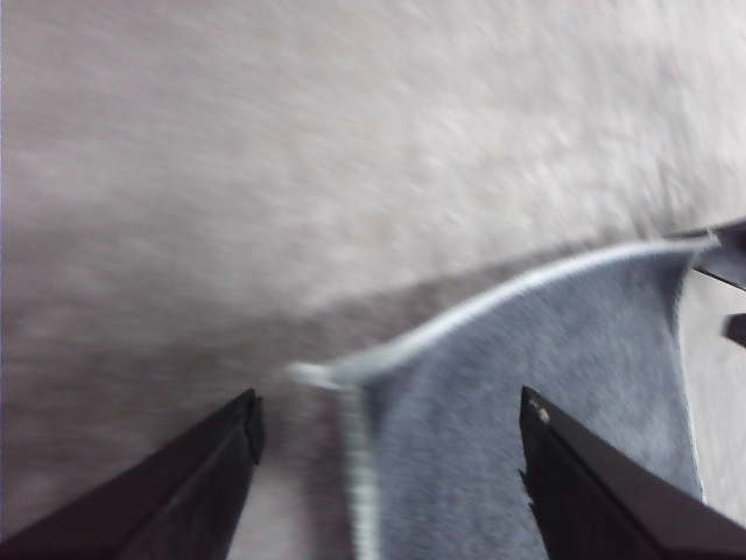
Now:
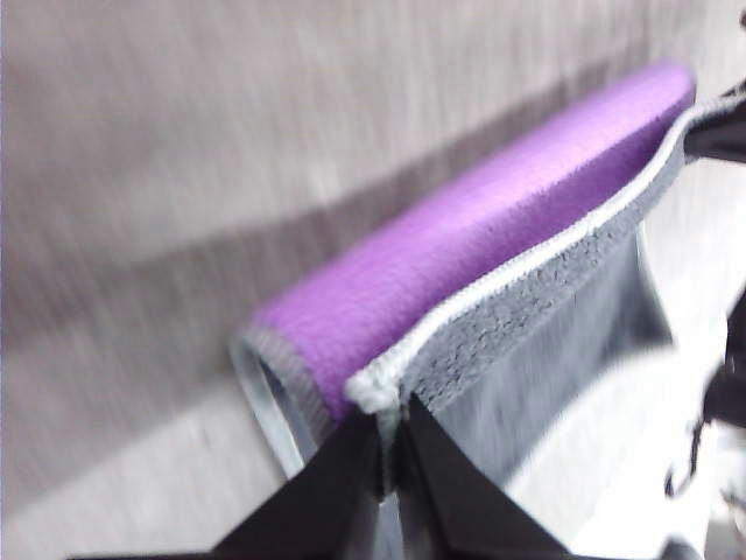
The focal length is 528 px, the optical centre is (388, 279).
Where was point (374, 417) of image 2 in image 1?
on the gripper
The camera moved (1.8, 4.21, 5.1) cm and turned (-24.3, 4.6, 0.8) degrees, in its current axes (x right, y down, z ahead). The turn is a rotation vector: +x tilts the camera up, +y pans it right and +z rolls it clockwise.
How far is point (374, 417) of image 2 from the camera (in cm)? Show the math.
Same point in image 1: it moves with the camera, so can't triangulate
Estimated depth ≈ 10.7 cm
